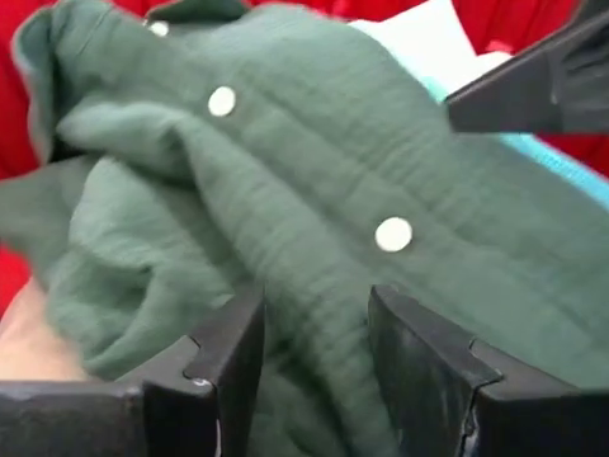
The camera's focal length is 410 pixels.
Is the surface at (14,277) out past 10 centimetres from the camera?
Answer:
Yep
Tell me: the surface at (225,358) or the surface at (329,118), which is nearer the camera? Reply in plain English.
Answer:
The surface at (225,358), it seems.
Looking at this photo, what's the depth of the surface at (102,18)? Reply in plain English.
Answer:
It's roughly 19.1 centimetres from the lens.
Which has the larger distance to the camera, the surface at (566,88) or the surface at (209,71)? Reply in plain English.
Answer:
I think the surface at (209,71).
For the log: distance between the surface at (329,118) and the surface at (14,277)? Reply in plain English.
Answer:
23.5 centimetres or so.
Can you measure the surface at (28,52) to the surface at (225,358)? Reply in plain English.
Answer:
I'd say 19.5 centimetres.
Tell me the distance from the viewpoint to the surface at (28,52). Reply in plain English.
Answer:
About 18.3 centimetres.
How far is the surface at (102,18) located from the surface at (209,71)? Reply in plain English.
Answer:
That's roughly 6.4 centimetres.
